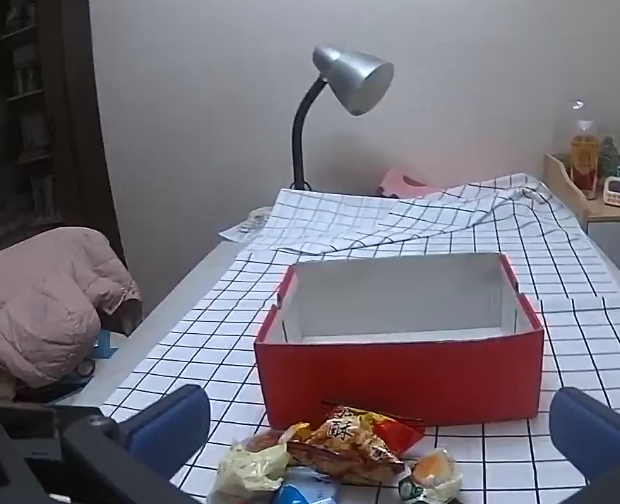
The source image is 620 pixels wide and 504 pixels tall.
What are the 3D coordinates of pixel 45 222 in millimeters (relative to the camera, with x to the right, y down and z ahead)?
(-1845, -210, 3326)

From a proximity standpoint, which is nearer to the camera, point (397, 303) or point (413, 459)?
point (413, 459)

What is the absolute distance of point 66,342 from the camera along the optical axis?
1113 millimetres

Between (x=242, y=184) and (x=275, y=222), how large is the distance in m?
0.312

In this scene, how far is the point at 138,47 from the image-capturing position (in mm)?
1399

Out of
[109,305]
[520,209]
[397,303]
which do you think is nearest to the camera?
[397,303]

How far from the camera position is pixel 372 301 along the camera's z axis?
0.697m

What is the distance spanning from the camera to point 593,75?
46.99 inches

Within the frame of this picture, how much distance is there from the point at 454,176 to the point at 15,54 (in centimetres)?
323.0

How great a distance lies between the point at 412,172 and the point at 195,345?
2.799ft

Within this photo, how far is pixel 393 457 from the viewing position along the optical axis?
414mm

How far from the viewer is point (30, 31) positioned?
2.872m

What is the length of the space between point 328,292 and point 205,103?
916mm

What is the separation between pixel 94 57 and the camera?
56.39 inches

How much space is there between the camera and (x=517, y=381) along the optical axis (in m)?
0.475

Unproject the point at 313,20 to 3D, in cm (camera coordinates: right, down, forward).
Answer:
(-0.4, -60.9, 129.3)

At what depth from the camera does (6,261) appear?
1.211m

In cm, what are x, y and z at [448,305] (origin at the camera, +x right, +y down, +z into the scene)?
(18.4, 7.1, 68.3)

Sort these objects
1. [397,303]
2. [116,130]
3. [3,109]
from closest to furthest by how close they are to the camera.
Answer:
1. [397,303]
2. [116,130]
3. [3,109]

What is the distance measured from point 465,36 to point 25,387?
141.0cm

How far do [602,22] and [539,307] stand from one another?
0.923m

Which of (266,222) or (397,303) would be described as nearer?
(397,303)
